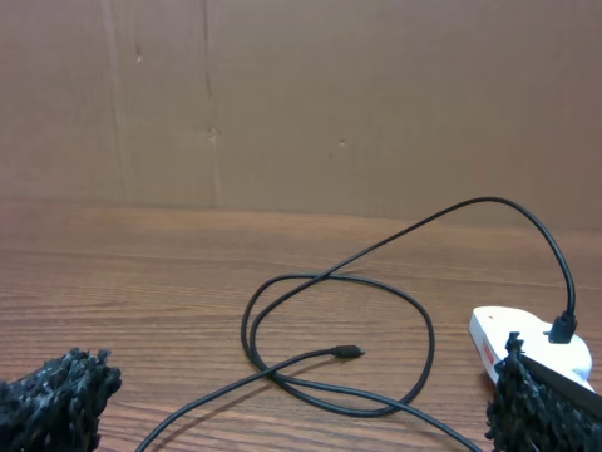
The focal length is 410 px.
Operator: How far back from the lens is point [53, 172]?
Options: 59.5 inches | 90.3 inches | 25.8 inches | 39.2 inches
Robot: 25.8 inches
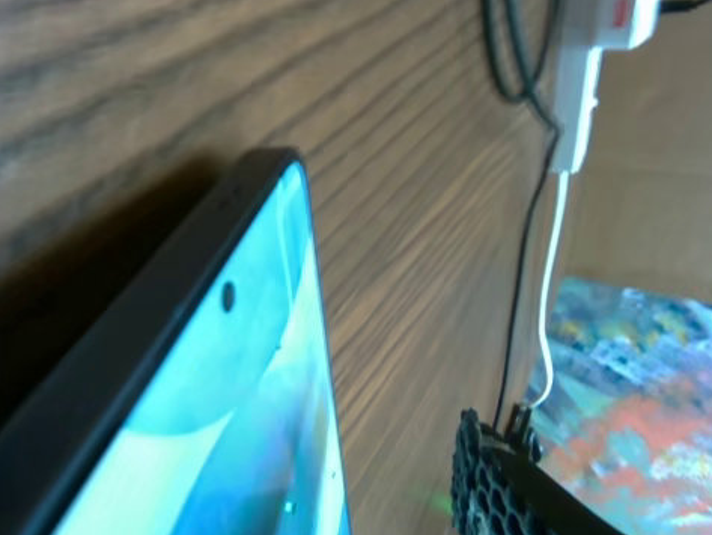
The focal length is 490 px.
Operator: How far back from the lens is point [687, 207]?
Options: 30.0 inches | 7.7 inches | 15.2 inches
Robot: 30.0 inches
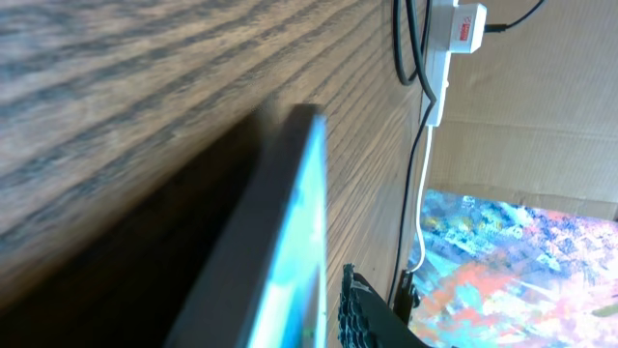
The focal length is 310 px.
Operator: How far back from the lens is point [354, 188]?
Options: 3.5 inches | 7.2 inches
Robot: 7.2 inches
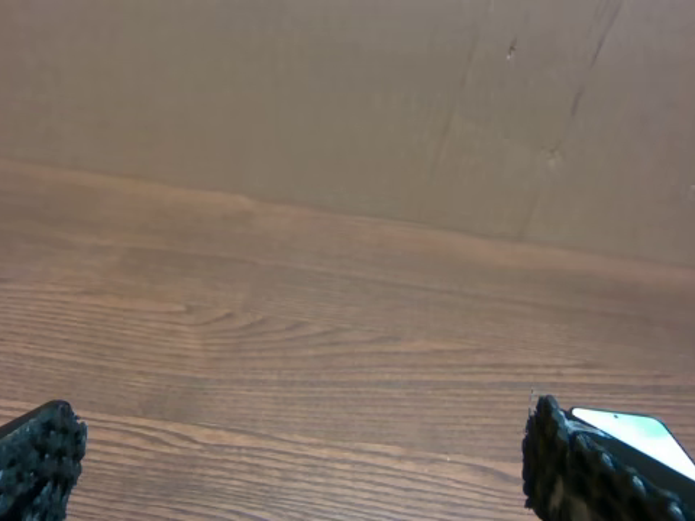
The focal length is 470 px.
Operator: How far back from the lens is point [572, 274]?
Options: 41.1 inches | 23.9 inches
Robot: 23.9 inches
